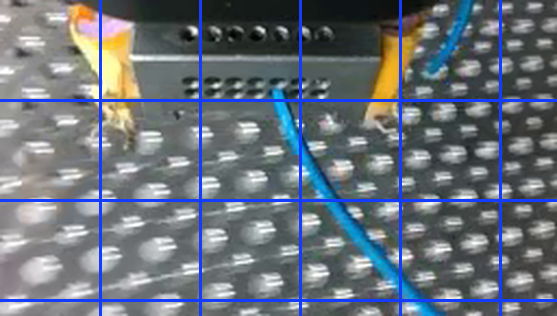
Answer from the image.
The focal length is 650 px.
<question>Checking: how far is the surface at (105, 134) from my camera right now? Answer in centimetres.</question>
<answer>24.1</answer>
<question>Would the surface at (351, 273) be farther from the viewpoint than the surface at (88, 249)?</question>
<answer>Yes.</answer>
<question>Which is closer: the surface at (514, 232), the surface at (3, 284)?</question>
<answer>surface at (3, 284)</answer>
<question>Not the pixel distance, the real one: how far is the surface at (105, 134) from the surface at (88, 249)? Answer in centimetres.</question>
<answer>4.2</answer>
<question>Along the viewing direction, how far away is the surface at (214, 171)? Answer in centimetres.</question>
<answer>25.5</answer>
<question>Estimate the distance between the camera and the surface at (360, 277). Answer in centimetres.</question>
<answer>27.2</answer>
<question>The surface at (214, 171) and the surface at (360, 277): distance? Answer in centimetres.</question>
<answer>7.4</answer>
